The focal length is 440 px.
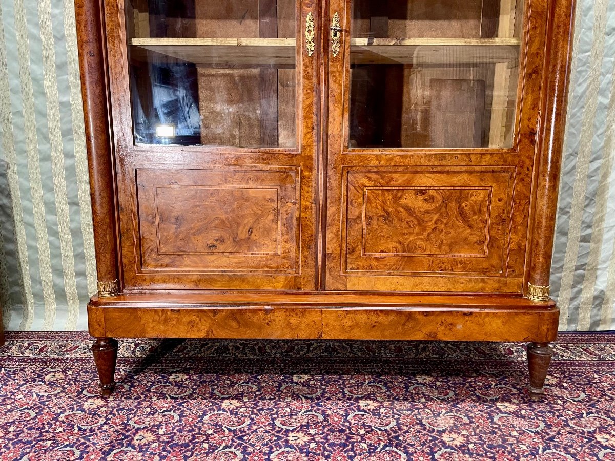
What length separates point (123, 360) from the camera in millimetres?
1516

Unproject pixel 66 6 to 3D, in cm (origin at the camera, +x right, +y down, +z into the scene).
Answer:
(-88, -82, 160)

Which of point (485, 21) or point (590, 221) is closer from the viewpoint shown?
point (485, 21)

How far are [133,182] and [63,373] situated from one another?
2.29ft

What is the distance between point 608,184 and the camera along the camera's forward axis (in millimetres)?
1656

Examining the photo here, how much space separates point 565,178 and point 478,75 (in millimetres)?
696

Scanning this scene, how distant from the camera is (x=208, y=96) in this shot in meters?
1.23

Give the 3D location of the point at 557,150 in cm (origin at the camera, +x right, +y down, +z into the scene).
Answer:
(66, -21, 115)

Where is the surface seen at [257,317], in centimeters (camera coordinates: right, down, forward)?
(-14, 24, 122)

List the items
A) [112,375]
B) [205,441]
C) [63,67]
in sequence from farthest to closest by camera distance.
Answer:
[63,67] > [112,375] > [205,441]

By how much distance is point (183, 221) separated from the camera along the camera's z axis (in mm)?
1251

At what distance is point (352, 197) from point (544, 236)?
534 millimetres

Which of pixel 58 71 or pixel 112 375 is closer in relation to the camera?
pixel 112 375

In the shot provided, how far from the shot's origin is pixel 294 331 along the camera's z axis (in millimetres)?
1229

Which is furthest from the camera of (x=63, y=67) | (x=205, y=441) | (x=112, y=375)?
(x=63, y=67)

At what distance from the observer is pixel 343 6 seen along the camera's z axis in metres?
1.13

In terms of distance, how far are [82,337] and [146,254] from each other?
0.69 m

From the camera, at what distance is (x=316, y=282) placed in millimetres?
1267

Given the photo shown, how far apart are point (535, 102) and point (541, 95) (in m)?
0.02

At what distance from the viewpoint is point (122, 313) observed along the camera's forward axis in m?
1.22

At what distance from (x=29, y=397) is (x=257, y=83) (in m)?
1.12

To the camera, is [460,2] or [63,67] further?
[63,67]

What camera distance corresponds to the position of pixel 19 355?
5.07 ft
